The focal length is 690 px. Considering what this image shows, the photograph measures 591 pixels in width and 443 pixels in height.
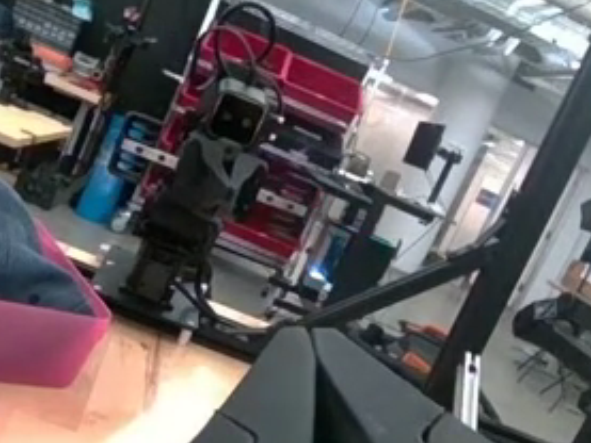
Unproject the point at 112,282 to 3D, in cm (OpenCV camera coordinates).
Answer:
(-21.6, 7.2, 79.5)

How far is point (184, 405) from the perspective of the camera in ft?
2.065

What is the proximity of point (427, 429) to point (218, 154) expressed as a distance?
1.766 ft

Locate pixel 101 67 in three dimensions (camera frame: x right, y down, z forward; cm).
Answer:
(-139.7, -110.4, 489.4)

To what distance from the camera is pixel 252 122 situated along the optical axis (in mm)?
628

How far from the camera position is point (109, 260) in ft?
2.779

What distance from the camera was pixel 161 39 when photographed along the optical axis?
16.176ft

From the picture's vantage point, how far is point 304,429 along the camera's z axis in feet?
0.236

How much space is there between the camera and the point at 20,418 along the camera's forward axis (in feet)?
1.592

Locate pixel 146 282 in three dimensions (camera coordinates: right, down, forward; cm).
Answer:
(-17.1, 6.9, 77.3)

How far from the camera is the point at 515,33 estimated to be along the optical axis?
198.05 inches

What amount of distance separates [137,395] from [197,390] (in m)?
0.082

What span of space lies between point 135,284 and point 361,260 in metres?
3.628

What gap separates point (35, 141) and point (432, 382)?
68.48 inches

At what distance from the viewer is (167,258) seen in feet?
2.509

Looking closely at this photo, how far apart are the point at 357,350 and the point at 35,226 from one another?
0.591 metres

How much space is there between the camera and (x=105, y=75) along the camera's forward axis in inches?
191.06
